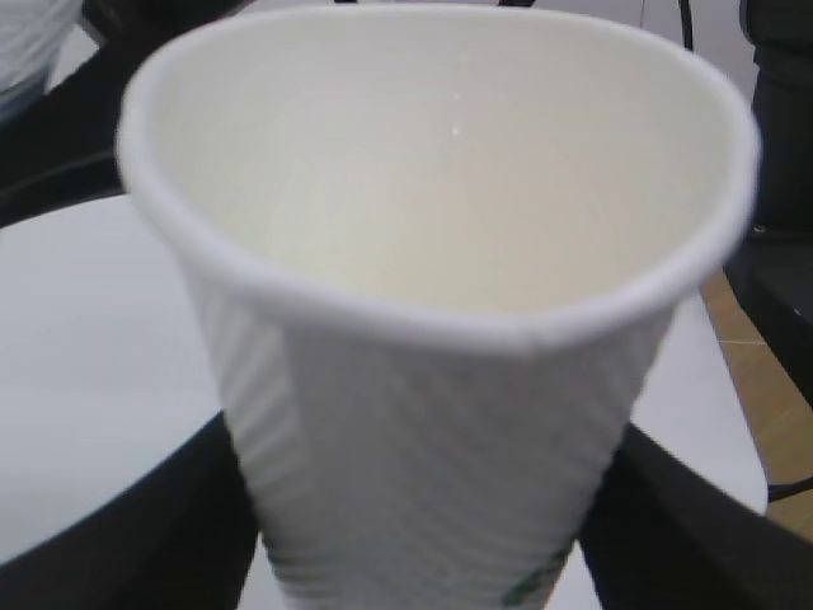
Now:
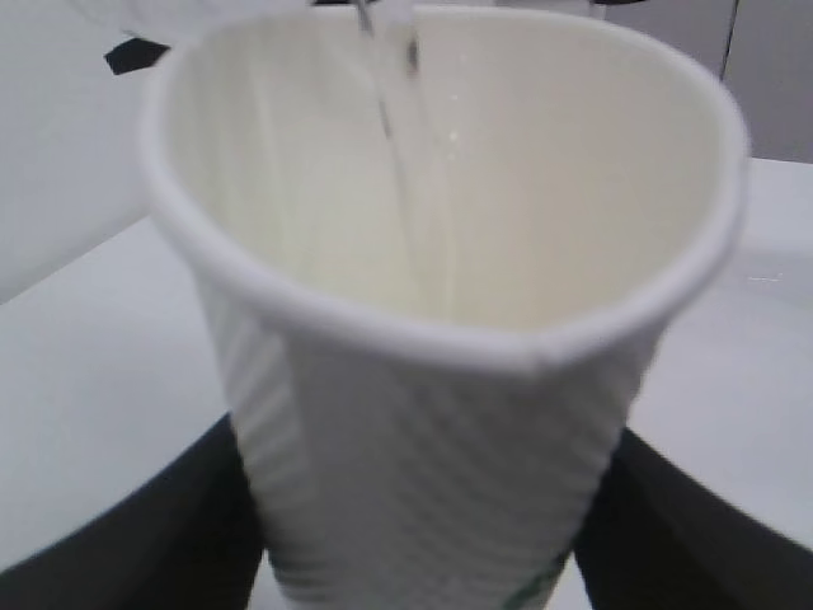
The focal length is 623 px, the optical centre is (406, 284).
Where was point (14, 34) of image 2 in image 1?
out of view
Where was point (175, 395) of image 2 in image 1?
out of view
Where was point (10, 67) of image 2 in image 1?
out of view
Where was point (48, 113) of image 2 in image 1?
out of view
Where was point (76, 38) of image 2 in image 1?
out of view
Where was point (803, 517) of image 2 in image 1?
hidden
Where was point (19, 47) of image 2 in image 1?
out of view
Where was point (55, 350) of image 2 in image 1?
out of view
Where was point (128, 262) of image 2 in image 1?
out of view
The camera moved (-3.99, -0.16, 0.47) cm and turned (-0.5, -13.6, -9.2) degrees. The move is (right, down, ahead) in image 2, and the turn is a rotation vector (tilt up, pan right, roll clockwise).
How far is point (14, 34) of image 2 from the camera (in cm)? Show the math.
Match in image 1: out of view, so can't triangulate
Depth by eye ≈ 43.8 cm
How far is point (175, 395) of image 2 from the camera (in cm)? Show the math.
Match in image 1: out of view, so can't triangulate
Depth by eye ≈ 35.1 cm
